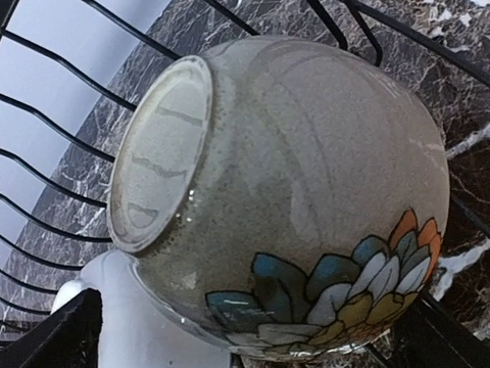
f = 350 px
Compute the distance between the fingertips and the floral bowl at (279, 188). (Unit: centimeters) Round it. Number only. 5
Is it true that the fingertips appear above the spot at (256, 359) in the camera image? yes
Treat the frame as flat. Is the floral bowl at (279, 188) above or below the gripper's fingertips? above
